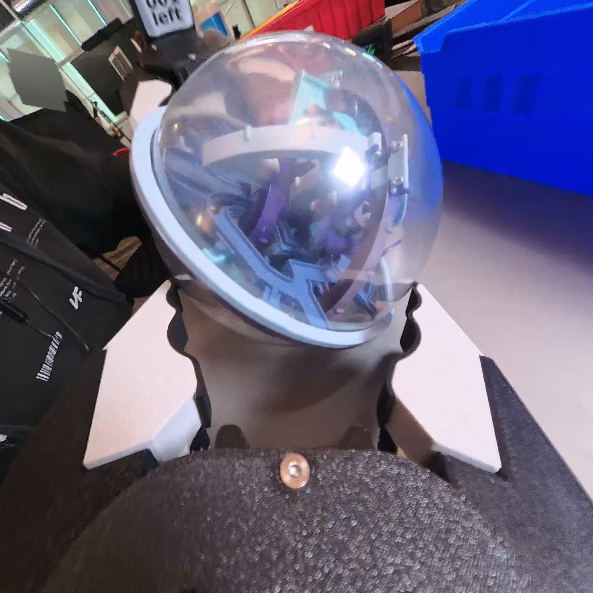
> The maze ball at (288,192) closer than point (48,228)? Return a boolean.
True
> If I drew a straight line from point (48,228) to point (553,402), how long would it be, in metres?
0.45m.
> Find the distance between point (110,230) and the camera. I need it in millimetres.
400mm.
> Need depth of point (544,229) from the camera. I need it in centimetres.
17cm.
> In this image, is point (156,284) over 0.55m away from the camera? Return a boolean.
False
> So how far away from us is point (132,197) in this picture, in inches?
15in.
